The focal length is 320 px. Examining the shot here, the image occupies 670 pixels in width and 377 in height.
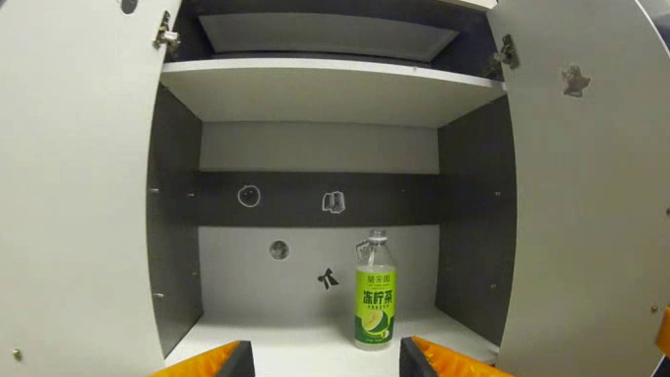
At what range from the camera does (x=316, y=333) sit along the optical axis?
1.684 feet

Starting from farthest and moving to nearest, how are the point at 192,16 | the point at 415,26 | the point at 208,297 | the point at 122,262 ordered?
1. the point at 208,297
2. the point at 415,26
3. the point at 192,16
4. the point at 122,262

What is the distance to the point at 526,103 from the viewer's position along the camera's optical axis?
1.164 ft

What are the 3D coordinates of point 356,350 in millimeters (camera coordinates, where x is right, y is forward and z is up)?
(36, 436, -291)

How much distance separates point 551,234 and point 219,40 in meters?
0.668

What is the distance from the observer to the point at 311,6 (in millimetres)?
423

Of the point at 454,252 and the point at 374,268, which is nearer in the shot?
the point at 374,268

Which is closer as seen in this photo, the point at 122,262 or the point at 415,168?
the point at 122,262

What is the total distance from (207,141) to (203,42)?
22.5 centimetres

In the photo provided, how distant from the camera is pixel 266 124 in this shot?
613 mm

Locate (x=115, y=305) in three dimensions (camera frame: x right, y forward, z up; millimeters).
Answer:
(-202, 219, -122)

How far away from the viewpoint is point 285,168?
61.1 centimetres

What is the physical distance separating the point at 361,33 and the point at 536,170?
1.383 feet

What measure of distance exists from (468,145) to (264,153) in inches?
15.41

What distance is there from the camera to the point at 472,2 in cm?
38.6

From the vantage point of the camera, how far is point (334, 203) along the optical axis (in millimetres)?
618

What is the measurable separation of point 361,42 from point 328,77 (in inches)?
10.05

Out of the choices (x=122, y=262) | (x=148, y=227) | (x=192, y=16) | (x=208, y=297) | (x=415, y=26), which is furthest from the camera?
(x=208, y=297)

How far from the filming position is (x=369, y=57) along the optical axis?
64.8 cm

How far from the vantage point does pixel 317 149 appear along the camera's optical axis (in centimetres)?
62.3

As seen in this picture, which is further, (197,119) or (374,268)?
(197,119)

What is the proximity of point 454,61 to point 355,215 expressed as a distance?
40.7 centimetres

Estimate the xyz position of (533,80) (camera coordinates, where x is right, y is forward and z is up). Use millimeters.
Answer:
(264, 334, 164)
